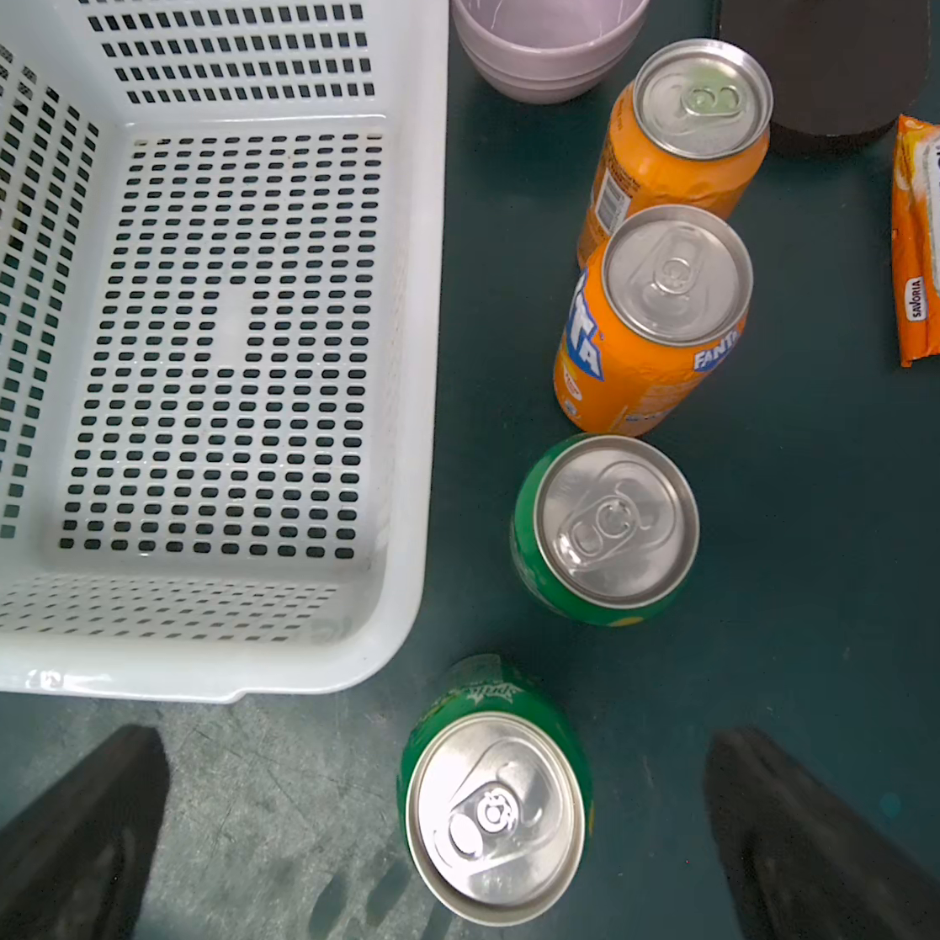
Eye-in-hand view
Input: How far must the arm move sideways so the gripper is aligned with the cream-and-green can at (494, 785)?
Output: 2.3 cm to the right
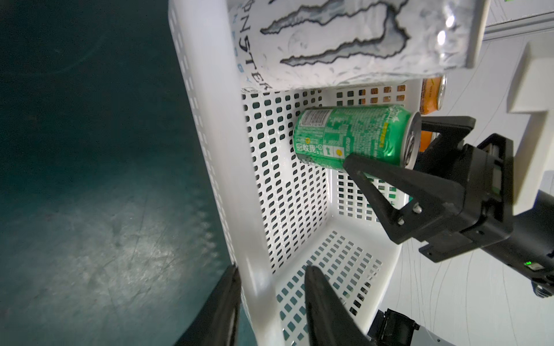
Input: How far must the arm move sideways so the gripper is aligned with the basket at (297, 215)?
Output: 3.0 cm to the right
